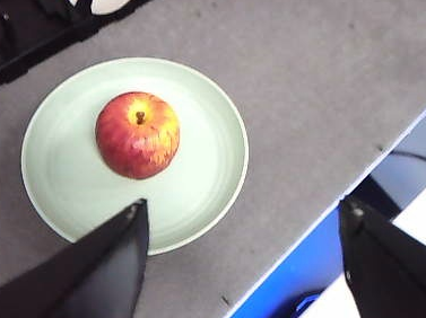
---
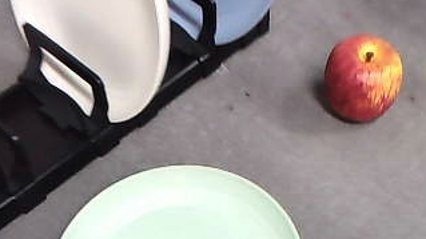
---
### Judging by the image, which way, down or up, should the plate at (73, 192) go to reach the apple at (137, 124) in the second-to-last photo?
Up

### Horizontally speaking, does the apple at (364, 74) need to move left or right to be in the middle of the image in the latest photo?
Left

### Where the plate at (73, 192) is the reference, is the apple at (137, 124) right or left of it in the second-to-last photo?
Right

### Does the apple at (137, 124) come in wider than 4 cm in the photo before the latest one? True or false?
True

